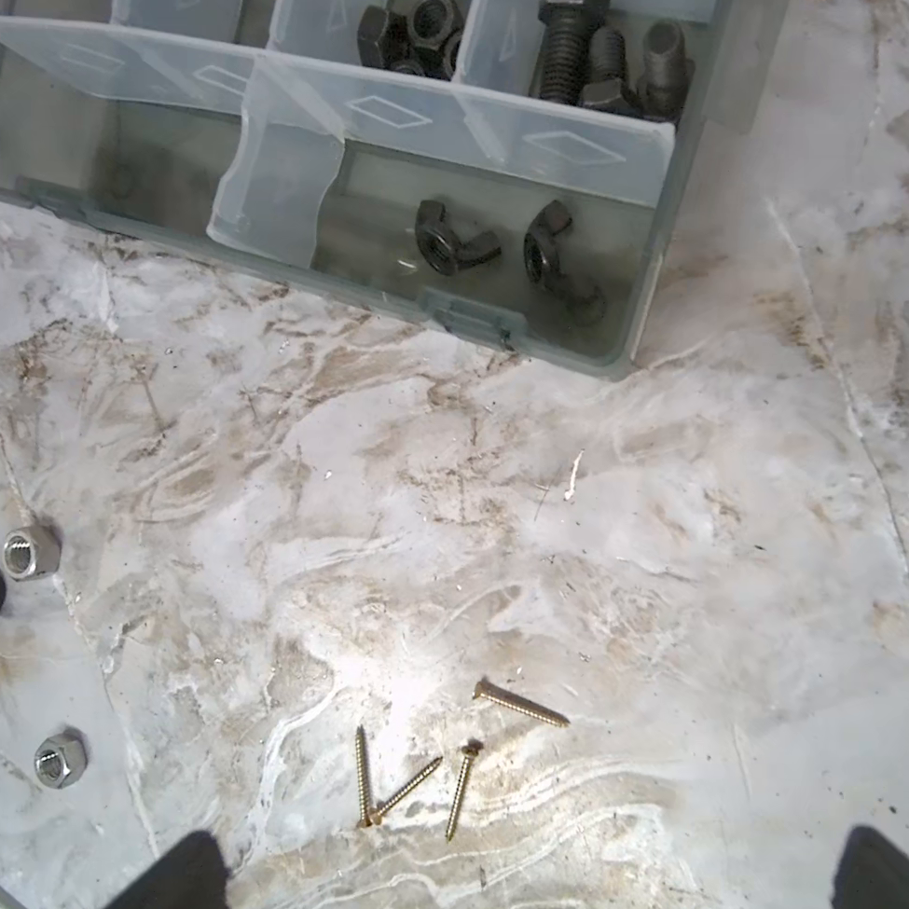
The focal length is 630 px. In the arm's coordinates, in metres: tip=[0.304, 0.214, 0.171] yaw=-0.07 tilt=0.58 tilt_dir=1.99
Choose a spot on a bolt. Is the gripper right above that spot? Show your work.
Bolt: at (474, 745)
Where the gripper would land: (644, 659)
Gap right in the picture ~ -0.071 m
Gap up in the picture ~ -0.037 m
Picture right, in the arm's axes = (cos(yaw), sin(yaw)) = (cos(-0.07), sin(-0.07)) = (0.998, -0.070)
Picture up, in the arm's axes = (-sin(yaw), cos(yaw)) = (0.070, 0.998)
Move = gap right * picture right + gap up * picture up = -0.071 * (0.998, -0.070) + (-0.037) * (0.070, 0.998) = (-0.073, -0.032) m
New position = tip + move = (0.304, 0.214) + (-0.073, -0.032) = (0.231, 0.182) m
Distance to move = sqrt((-0.073)**2 + (-0.032)**2) = 0.080 m
Lined up (within 0.02 m)? 0.080 >= 0.02, so no
